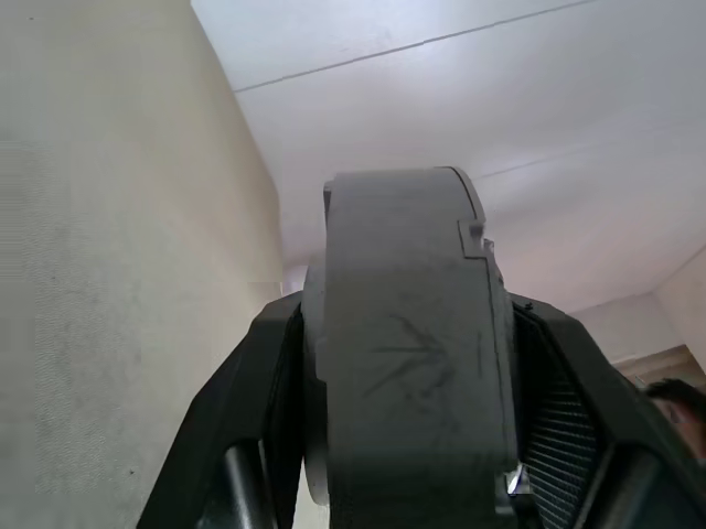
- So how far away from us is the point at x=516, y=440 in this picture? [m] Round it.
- approximately 0.07 m
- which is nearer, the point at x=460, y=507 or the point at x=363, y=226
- the point at x=460, y=507
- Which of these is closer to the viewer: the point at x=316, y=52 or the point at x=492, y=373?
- the point at x=492, y=373
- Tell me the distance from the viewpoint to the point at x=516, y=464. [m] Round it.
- approximately 0.06 m
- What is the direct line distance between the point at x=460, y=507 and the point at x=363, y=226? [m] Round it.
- approximately 0.05 m
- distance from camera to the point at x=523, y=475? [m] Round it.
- approximately 0.07 m
